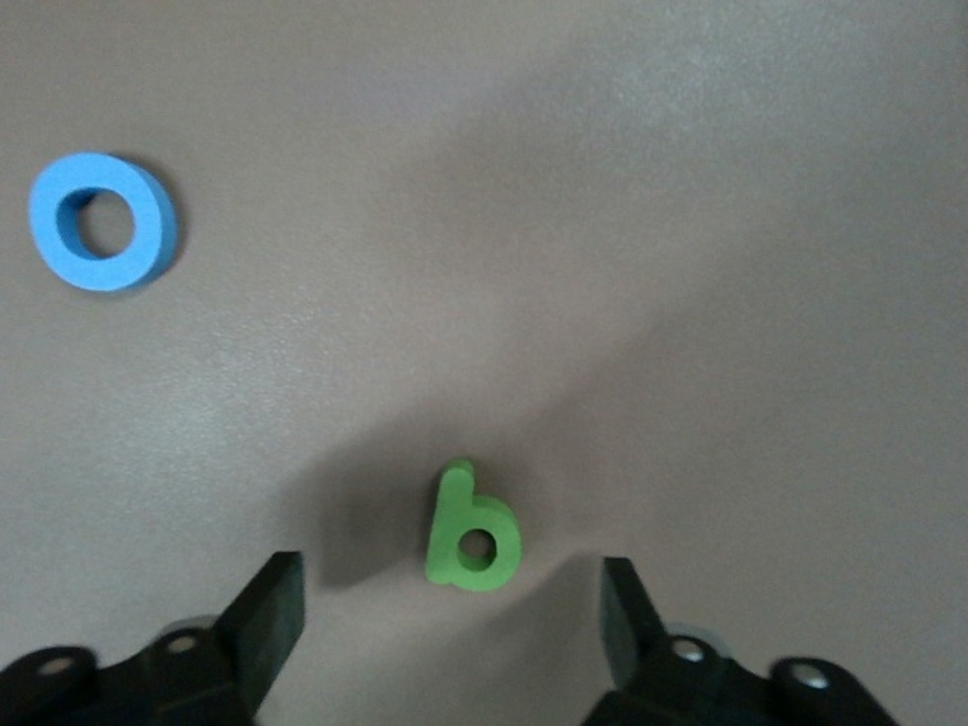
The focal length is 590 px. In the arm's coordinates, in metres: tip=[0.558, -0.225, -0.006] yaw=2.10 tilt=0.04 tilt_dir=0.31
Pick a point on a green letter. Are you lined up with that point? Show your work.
Green letter: at (462, 513)
Where the gripper would land: (452, 588)
Gap right in the image ≈ 0.005 m
Gap up in the image ≈ 0.026 m
Image right, in the arm's axes = (cos(yaw), sin(yaw)) = (cos(2.10), sin(2.10)) = (-0.505, 0.863)
Image up, in the arm's axes = (-sin(yaw), cos(yaw)) = (-0.863, -0.505)
Move = gap right * image right + gap up * image up = 0.005 * (-0.505, 0.863) + 0.026 * (-0.863, -0.505) = (-0.025, -0.009) m
Goal = tip + move = (0.558, -0.225) + (-0.025, -0.009) = (0.533, -0.234) m
Distance to move = sqrt((-0.025)^2 + (-0.009)^2) = 0.027 m
Lined up (within 0.02 m)? 0.027 >= 0.02, so no
